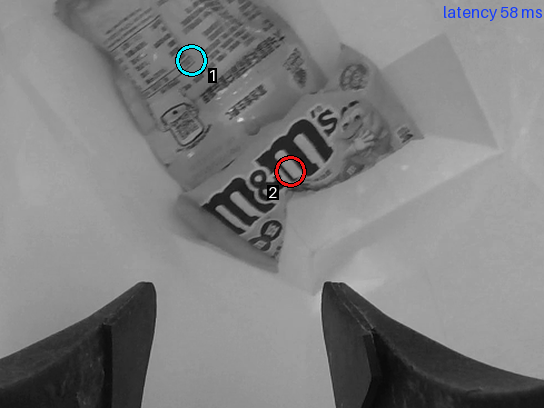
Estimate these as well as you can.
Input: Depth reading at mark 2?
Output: 9.2 inches.
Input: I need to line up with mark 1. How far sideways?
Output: Left 1.0 inches.
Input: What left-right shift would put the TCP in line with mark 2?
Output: Right 1.0 inches.
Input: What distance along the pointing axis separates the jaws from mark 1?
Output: 4.9 inches.
